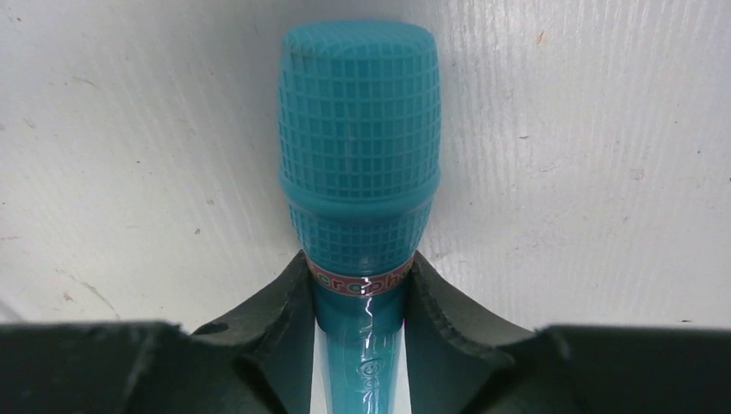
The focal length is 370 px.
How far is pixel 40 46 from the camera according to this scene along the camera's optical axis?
4.68 inches

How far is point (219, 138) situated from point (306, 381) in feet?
0.29

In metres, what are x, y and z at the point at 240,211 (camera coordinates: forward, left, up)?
(0.148, 0.050, -0.001)

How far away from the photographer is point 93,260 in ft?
0.55

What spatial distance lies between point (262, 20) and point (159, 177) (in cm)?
7.2

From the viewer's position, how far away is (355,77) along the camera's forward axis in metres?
0.07

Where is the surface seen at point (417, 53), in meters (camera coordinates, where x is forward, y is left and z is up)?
(0.075, -0.010, 0.032)

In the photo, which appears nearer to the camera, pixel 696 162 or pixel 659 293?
pixel 696 162

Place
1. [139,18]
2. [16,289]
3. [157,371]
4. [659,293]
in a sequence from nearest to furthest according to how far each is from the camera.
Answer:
[157,371] → [139,18] → [659,293] → [16,289]

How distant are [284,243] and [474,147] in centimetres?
8.4

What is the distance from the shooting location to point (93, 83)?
0.12 metres

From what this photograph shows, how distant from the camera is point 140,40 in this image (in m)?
0.12

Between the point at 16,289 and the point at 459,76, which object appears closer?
the point at 459,76

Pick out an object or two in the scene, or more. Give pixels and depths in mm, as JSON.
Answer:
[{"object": "cyan microphone", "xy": [359, 129], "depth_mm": 78}]

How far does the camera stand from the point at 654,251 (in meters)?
0.15

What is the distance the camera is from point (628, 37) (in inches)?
4.24

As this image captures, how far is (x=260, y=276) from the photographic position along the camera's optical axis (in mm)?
166

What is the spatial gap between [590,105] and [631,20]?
0.98 inches
